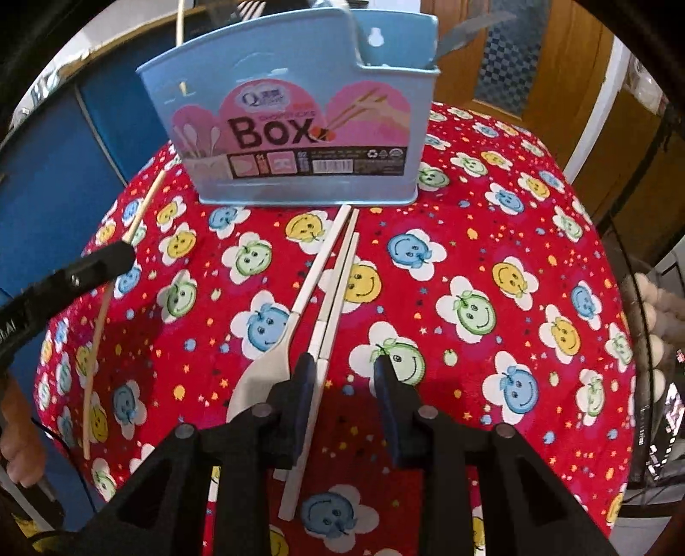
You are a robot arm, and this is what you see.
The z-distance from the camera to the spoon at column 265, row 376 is 12.6cm.
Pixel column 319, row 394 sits 12.4cm from the camera.
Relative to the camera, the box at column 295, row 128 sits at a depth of 13.2cm.
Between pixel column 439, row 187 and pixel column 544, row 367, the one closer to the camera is pixel column 544, row 367.
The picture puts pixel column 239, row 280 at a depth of 16.0cm.
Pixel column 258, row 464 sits 5.8cm from the camera.
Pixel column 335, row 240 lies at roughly 16.8cm from the camera.
